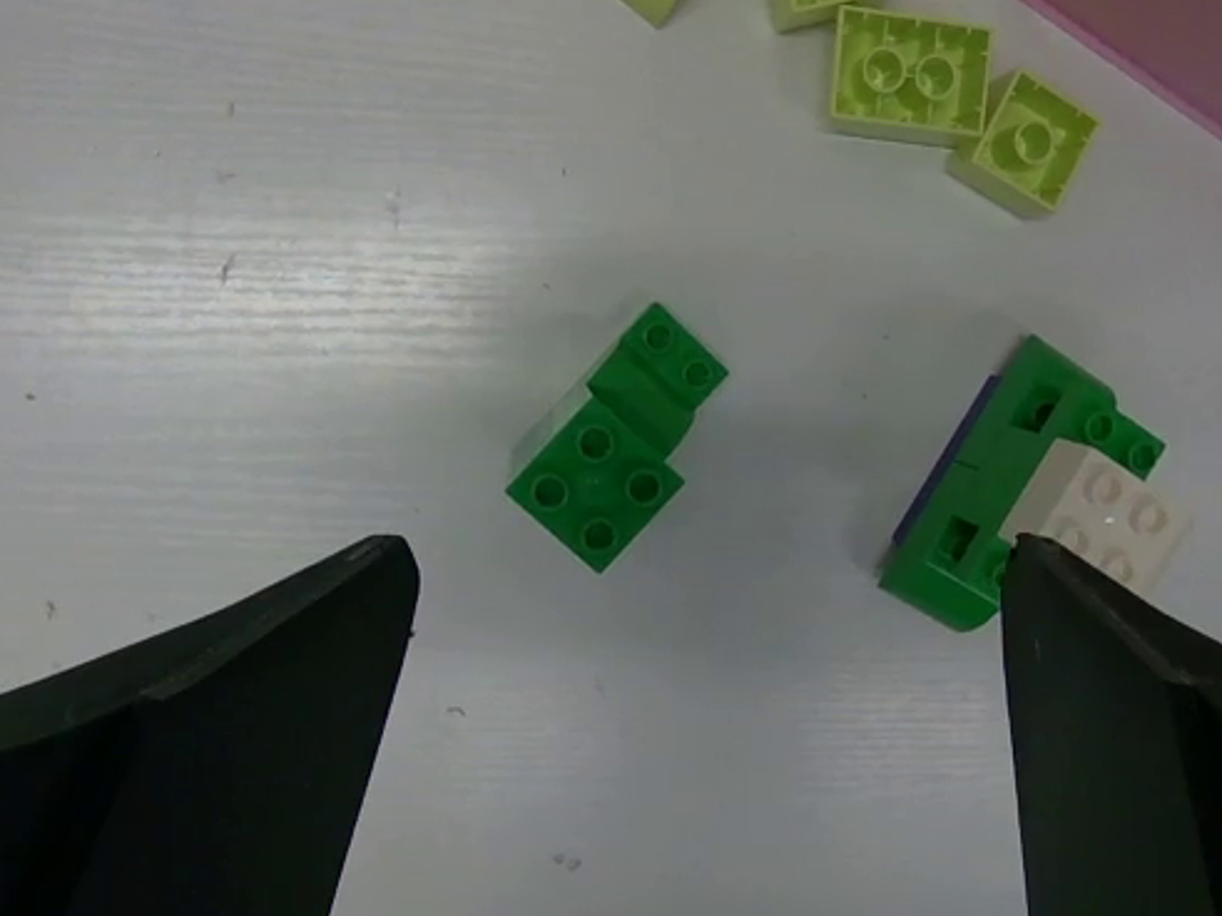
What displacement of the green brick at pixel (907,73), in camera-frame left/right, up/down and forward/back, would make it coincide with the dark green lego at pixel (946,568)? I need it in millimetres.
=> 13 mm right, 146 mm down, 7 mm forward.
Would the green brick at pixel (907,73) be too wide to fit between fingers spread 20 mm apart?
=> Yes.
